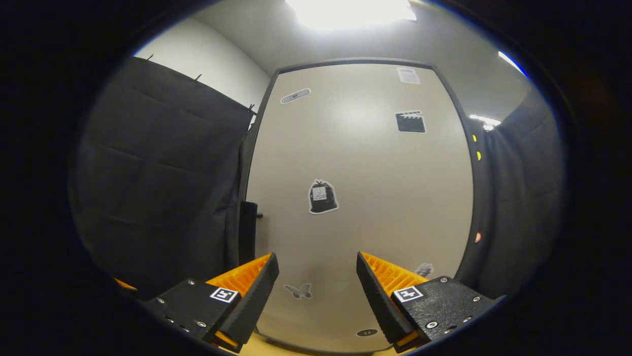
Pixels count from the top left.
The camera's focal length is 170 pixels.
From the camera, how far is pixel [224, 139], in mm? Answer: Roughly 1030 mm
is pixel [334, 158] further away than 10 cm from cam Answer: Yes
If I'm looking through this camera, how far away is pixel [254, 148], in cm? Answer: Roughly 29.2 cm
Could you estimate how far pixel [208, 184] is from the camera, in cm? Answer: Roughly 85.2 cm
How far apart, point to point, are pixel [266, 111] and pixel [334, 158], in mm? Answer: Roughly 194 mm
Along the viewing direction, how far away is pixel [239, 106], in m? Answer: Roughly 1.206 m
